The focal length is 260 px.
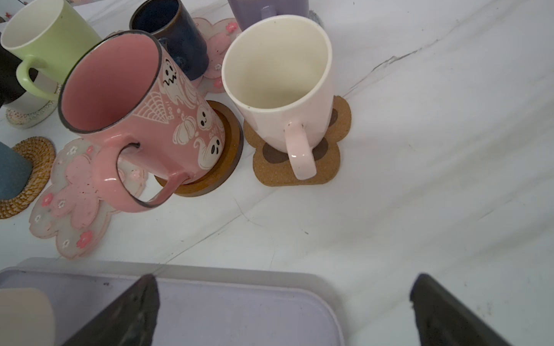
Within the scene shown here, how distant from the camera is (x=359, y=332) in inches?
8.30

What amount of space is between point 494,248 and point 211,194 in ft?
0.831

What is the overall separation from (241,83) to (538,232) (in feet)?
0.832

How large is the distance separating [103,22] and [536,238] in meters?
0.636

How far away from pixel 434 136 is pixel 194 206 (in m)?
0.249

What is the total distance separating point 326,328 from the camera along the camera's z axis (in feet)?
0.700

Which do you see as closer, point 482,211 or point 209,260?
point 482,211

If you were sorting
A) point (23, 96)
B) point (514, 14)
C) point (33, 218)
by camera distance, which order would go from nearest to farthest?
point (514, 14) → point (33, 218) → point (23, 96)

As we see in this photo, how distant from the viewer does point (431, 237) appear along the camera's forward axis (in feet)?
0.711

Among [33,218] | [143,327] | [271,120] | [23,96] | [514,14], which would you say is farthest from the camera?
[23,96]

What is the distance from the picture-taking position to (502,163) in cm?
21.9

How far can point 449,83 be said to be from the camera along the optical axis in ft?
0.823

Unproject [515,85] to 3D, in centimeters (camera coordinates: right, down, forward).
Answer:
(22.8, -7.9, 23.4)

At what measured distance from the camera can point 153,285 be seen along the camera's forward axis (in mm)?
98

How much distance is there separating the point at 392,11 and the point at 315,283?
302 mm

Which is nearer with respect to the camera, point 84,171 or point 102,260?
point 102,260

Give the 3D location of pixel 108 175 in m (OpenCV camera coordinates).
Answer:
(-0.109, 0.001, 0.170)

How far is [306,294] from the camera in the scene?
21.9 centimetres

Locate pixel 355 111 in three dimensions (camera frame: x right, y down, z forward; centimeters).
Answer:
(8.3, -6.3, 26.8)

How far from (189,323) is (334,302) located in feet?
0.415

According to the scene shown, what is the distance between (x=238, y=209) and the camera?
0.877 feet

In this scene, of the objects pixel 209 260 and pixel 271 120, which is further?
pixel 209 260

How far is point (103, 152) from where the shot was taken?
6.89 inches
